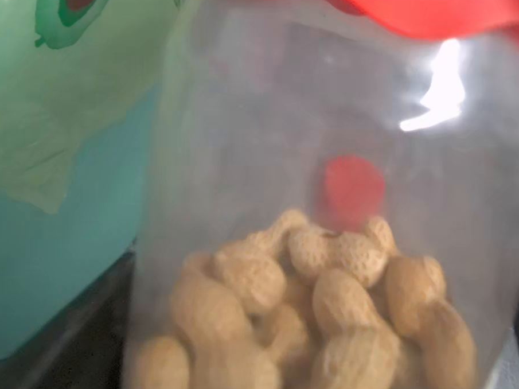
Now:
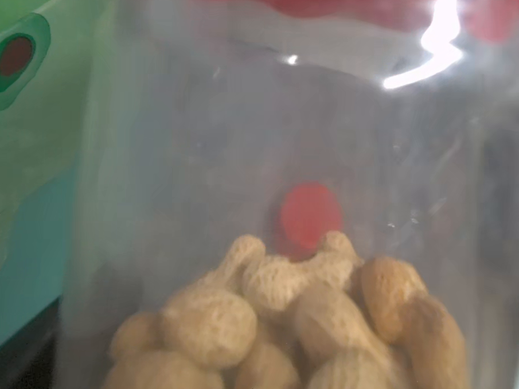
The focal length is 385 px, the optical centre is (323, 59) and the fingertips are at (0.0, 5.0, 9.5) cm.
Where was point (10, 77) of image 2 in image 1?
[77, 12]
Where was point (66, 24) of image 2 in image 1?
out of view
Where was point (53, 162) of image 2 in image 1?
[114, 105]
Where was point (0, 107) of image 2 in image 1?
[67, 42]
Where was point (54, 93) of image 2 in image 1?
[118, 37]
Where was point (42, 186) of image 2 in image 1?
[103, 129]
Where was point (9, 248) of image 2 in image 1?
[70, 186]
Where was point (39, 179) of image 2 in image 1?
[100, 122]
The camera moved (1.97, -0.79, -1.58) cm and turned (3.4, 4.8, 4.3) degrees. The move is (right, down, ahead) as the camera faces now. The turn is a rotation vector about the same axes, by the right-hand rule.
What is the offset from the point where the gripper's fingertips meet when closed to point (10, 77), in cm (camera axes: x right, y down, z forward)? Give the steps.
Same point in image 1: (77, 12)
Lens distortion: small, but non-square pixels can throw off triangulation
Depth ≈ 15.3 cm
Right of the camera = (x − centre x) × depth ÷ focal length = (10 − 323) × 15.3 ÷ 385 = -12.4 cm
Down from the camera = (y − centre y) × depth ÷ focal length = (77 − 59) × 15.3 ÷ 385 = 0.7 cm
From the fingertips = (right, down, depth) − fingertips = (-12.4, 0.7, 15.3) − (0.0, 5.0, 9.5) = (-12.4, -4.3, 5.8) cm
Would the fingertips close on that exact spot? no
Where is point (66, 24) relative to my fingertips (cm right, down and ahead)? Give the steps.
Same point in image 1: out of view, so can't triangulate
Depth ≈ 17.0 cm
Right of the camera ≈ -11.4 cm
Down from the camera ≈ -1.4 cm
From the fingertips = (right, down, depth) − fingertips = (-11.4, -1.4, 17.0) − (0.0, 5.0, 9.5) = (-11.4, -6.4, 7.5) cm
Would the fingertips close on that exact spot? no
